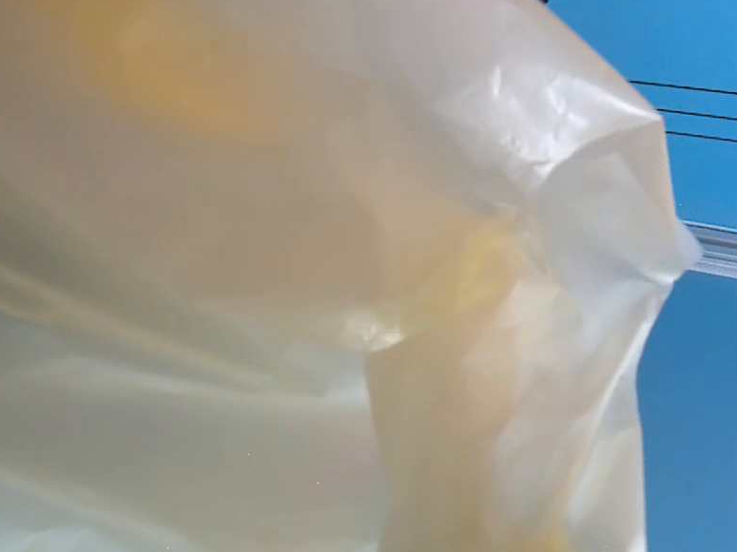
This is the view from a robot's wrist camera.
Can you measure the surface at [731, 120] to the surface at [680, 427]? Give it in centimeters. approx. 36 centimeters
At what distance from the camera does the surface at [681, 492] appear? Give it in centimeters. approx. 69 centimeters
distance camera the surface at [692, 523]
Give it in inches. approx. 26 inches
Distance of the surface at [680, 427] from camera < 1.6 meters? yes
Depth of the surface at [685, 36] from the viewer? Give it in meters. approx. 0.51 meters
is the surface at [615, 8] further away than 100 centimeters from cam no
